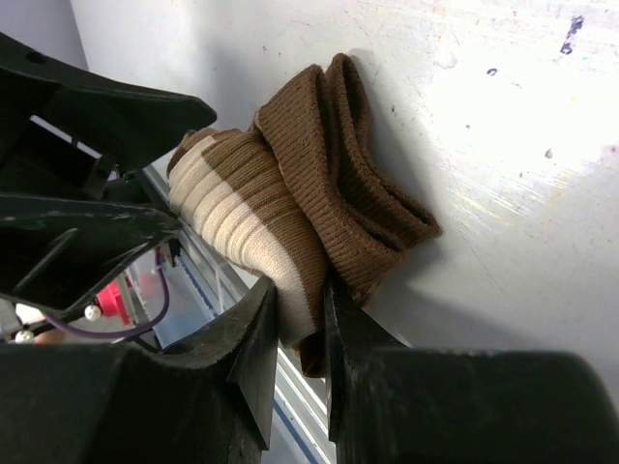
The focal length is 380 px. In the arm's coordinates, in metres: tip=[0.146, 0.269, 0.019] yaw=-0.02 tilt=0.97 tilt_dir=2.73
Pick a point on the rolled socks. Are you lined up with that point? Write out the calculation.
Rolled socks: pixel (319, 155)
Going straight down, the gripper lands at: (336, 262)
Error right in the picture: about 0.012 m (as if seen from straight overhead; perspective puts the point's pixel left of the landing spot)
Error up in the picture: about 0.054 m
Picture right, in the arm's axes = (cos(yaw), sin(yaw)) = (cos(-0.02), sin(-0.02)) = (1.000, -0.020)
Picture up, in the arm's axes = (-sin(yaw), cos(yaw)) = (0.020, 1.000)
Move = error right * picture right + error up * picture up = 0.012 * (1.000, -0.020) + 0.054 * (0.020, 1.000) = (0.013, 0.054) m
New position = tip + move = (0.146, 0.269) + (0.013, 0.054) = (0.159, 0.323) m
Length of the move = sqrt(0.013^2 + 0.054^2) = 0.056 m
Lined up (within 0.02 m)? 0.056 >= 0.02, so no
